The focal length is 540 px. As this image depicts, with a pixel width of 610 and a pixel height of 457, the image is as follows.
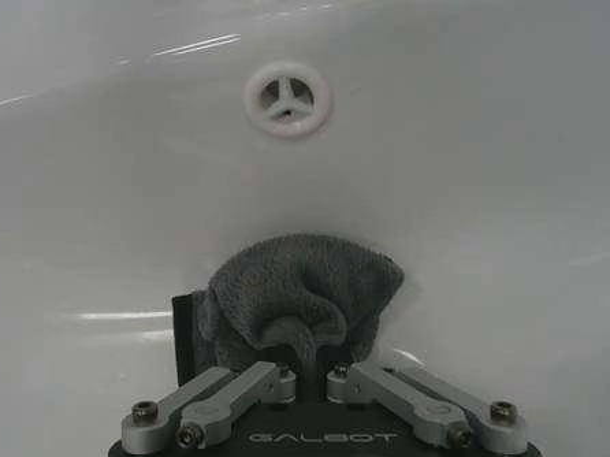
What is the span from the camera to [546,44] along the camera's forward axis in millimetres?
173

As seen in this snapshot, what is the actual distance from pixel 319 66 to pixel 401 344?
0.355ft

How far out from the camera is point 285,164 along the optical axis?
0.20 m

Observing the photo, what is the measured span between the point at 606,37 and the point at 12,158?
21.4 centimetres

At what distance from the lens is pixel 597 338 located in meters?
0.20

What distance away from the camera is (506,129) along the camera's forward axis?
0.614ft

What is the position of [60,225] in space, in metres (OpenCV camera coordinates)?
(-0.102, -0.001, 0.217)

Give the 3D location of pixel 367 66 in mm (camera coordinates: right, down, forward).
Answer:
(20, -53, 176)

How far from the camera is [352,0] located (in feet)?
0.57

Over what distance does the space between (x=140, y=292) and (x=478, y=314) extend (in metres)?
0.14

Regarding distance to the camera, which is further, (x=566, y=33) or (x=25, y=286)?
(x=25, y=286)

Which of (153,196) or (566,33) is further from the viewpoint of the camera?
(153,196)

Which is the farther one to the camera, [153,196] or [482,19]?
[153,196]

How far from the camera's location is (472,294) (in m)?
0.21

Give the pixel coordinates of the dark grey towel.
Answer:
(298, 297)

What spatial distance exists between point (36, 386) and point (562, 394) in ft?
0.73

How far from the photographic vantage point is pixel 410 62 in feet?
0.58

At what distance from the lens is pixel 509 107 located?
183 millimetres
